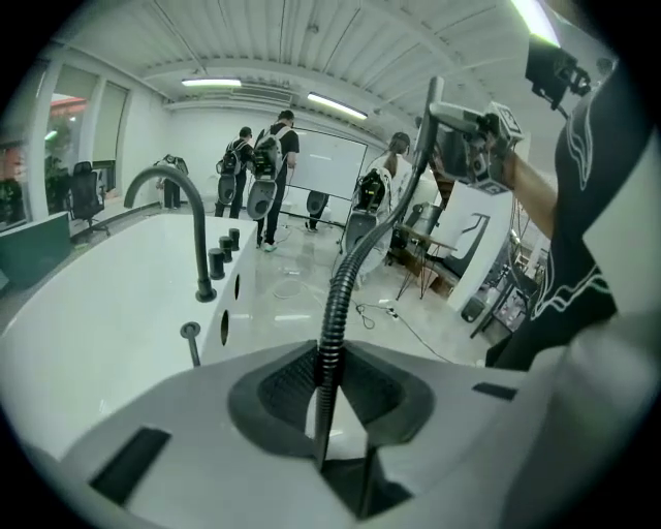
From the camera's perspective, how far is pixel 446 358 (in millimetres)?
1036

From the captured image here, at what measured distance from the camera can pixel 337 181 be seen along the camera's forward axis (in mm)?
2262

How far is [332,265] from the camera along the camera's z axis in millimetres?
2095

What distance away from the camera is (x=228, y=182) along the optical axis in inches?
78.97

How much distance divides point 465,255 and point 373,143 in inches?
141.92

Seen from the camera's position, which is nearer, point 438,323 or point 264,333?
point 264,333

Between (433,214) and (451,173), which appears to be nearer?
(451,173)

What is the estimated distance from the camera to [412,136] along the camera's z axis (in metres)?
2.685

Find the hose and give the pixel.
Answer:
[328,351]

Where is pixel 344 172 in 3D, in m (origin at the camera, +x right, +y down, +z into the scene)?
(0.238, -1.431, 2.200)

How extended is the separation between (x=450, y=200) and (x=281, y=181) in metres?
2.630

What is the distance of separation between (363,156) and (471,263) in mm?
2184

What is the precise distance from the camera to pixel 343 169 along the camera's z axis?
218.6cm

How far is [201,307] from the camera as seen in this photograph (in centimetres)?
31.3

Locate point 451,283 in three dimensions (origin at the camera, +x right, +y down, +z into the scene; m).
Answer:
(1.772, 0.279, 1.904)

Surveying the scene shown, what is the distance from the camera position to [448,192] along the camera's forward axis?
11.234 feet

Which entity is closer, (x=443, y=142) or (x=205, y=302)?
(x=443, y=142)

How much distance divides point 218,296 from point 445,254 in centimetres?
319.9
